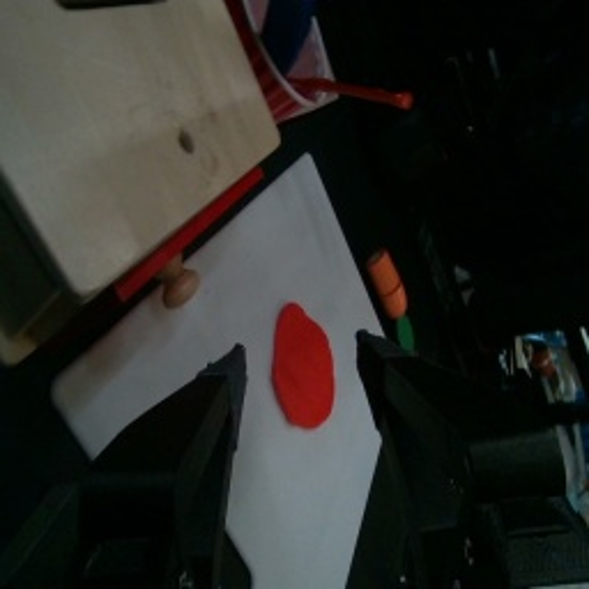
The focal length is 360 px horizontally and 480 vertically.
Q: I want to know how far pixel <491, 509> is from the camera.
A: Somewhere near 2.8 inches.
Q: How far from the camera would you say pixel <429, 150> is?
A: Roughly 19.2 inches from the viewpoint.
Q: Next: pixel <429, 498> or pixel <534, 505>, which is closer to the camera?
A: That would be pixel <534, 505>.
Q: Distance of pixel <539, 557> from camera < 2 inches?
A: no
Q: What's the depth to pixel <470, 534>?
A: That's 2.9 inches.
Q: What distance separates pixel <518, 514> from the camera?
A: Its depth is about 2.8 inches.
